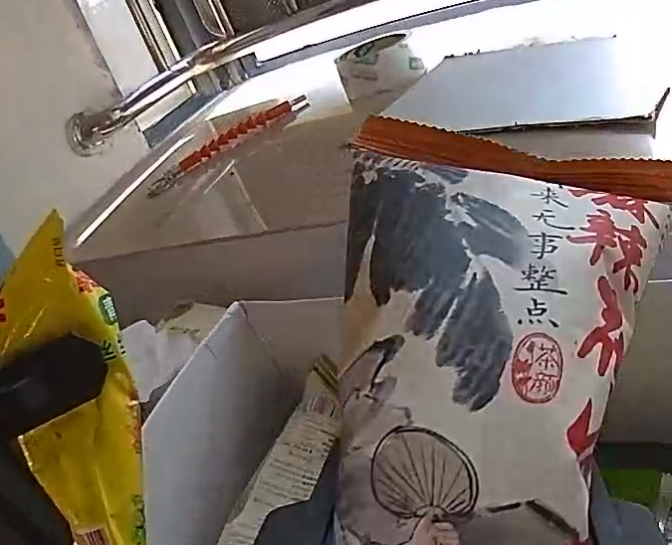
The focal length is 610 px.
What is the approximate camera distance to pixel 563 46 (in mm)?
545

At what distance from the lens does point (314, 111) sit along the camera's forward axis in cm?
69.3

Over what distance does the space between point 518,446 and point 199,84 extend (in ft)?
3.55

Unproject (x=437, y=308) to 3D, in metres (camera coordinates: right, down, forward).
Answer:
(0.015, 0.006, 0.092)

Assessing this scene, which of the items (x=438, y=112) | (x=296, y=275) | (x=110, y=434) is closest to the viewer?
(x=110, y=434)

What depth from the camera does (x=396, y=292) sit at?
0.317ft

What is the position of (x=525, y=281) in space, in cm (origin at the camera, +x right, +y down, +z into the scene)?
(2.8, 0.1, 8.8)

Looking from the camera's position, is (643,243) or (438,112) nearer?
(643,243)

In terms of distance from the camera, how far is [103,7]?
0.86 m

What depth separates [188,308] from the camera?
19.81 inches

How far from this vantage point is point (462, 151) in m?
0.10

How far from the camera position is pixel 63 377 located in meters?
0.15

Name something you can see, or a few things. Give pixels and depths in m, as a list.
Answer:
- illustrated bag (465,464): 0.082 m

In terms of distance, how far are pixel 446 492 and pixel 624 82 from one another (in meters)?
0.43

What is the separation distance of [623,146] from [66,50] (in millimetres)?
762

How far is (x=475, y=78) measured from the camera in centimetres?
56.1

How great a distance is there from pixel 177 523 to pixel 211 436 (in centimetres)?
5.7

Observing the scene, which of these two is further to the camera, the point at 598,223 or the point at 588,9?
the point at 588,9
